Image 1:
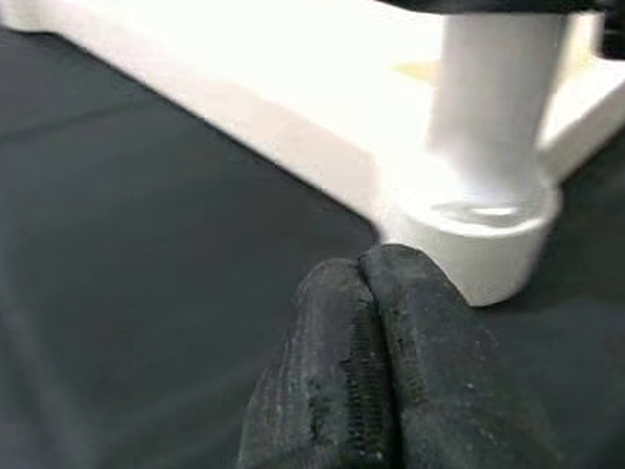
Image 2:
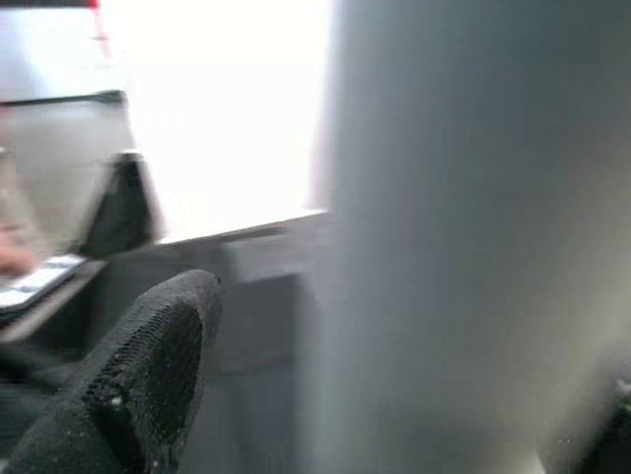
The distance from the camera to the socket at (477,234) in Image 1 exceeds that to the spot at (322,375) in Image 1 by 0.103 m.
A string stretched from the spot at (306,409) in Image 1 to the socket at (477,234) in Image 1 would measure 0.117 m.
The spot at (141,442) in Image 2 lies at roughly 0.064 m from the camera.
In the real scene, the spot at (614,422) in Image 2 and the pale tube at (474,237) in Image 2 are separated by 0.033 m, point to point.
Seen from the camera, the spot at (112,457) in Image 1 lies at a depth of 0.153 m.
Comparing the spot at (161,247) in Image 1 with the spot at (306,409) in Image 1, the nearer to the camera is the spot at (306,409) in Image 1.
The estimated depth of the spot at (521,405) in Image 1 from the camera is 0.064 m.
